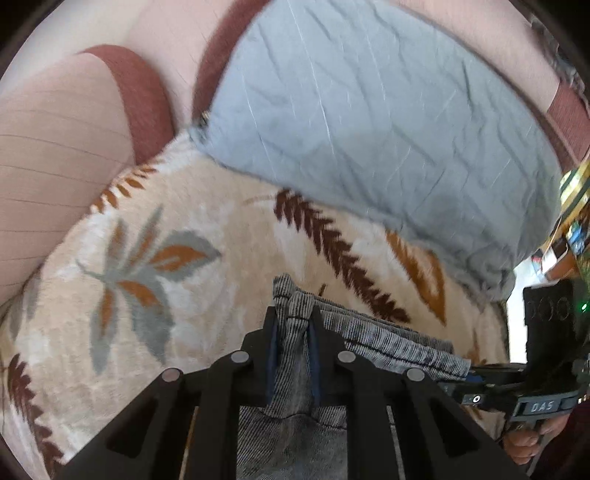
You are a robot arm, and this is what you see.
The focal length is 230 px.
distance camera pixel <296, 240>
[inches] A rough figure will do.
I'd say 10 inches.

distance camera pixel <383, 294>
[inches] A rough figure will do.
I'd say 9 inches.

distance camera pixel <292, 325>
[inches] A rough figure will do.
I'd say 5 inches.

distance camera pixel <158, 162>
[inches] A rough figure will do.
I'd say 10 inches.

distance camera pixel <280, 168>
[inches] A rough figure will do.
I'd say 11 inches.

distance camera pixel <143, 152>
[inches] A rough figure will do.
I'd say 10 inches.

